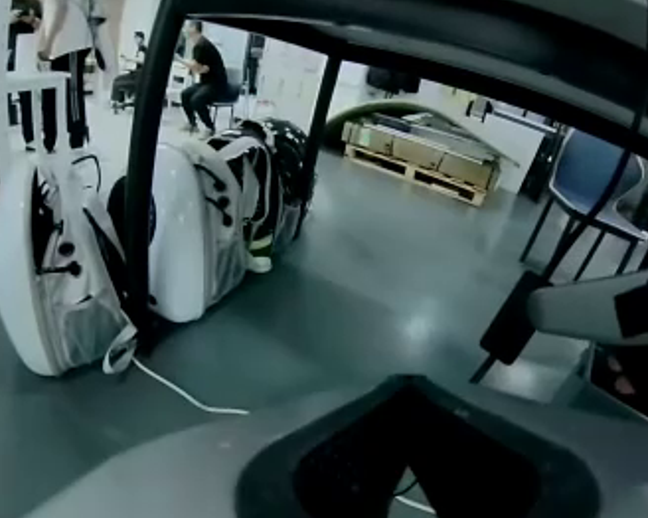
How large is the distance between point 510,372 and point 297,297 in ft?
2.121

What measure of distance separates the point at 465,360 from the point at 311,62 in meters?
3.231

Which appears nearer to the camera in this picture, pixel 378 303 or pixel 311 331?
pixel 311 331

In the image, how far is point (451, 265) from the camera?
1146 mm

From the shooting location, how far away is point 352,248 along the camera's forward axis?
1.170m

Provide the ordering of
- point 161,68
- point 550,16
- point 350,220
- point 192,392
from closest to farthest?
point 550,16, point 161,68, point 192,392, point 350,220

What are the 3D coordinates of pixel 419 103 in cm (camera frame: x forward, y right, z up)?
(183.8, 63.0, 108.6)

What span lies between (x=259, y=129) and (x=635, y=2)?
946mm

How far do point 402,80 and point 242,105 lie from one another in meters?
2.244

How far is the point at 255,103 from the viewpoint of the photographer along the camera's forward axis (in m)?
3.437

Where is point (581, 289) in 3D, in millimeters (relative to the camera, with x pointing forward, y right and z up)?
(108, 119, -17)

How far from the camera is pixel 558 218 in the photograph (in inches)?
74.64

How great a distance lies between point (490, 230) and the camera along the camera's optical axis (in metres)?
1.545

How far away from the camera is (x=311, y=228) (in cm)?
124.9

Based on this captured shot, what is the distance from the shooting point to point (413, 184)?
2027 mm

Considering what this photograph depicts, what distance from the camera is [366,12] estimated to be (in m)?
0.232

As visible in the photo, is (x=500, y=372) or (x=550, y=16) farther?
(x=500, y=372)

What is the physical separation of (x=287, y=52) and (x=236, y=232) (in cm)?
313.6

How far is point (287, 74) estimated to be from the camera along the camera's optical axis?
10.073 ft

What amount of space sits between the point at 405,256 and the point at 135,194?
945 mm

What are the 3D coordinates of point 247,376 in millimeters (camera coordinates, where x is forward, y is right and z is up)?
(658, -172, -257)

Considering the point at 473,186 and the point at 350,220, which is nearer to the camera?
the point at 350,220

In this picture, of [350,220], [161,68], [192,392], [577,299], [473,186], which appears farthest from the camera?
[473,186]
